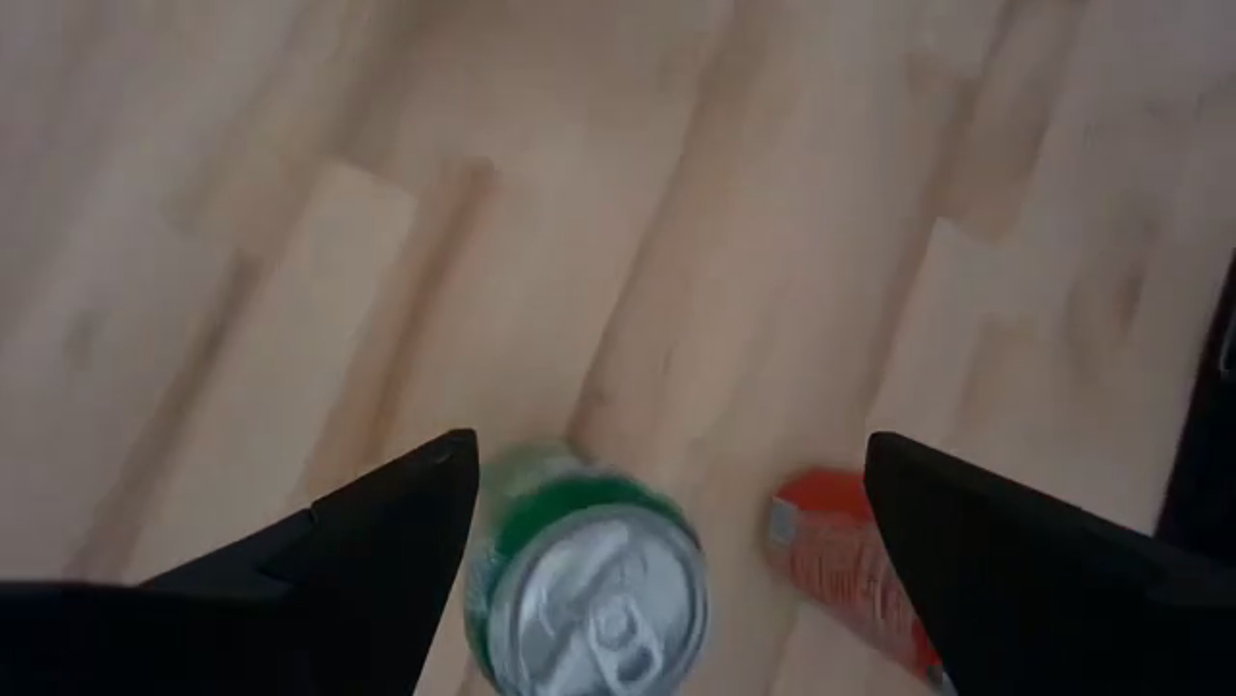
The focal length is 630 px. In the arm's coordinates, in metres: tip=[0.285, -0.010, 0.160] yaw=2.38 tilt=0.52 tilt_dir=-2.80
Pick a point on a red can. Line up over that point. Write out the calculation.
Red can: pixel (825, 548)
Spot straight below the gripper: (552, 438)
Offset right in the picture ≈ 0.099 m
Offset up in the picture ≈ -0.041 m
Picture right, in the arm's axes = (cos(yaw), sin(yaw)) = (cos(2.38), sin(2.38)) = (-0.724, 0.690)
Picture up, in the arm's axes = (-sin(yaw), cos(yaw)) = (-0.690, -0.724)
Move = offset right * picture right + offset up * picture up = 0.099 * (-0.724, 0.690) + (-0.041) * (-0.690, -0.724) = (-0.043, 0.098) m
Target = tip + move = (0.285, -0.010) + (-0.043, 0.098) = (0.242, 0.088) m
Length of the move = sqrt((-0.043)^2 + 0.098^2) = 0.107 m
Already lined up (within 0.02 m)? 0.107 >= 0.02, so no
